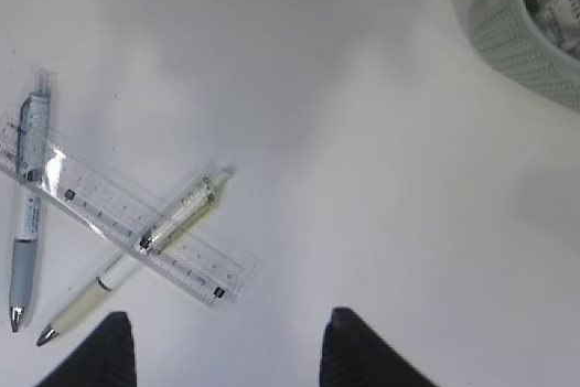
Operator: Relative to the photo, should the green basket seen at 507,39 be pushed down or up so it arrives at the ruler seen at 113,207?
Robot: Down
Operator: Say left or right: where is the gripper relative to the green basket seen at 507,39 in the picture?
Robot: Left
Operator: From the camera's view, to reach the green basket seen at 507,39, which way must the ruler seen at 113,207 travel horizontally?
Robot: Right
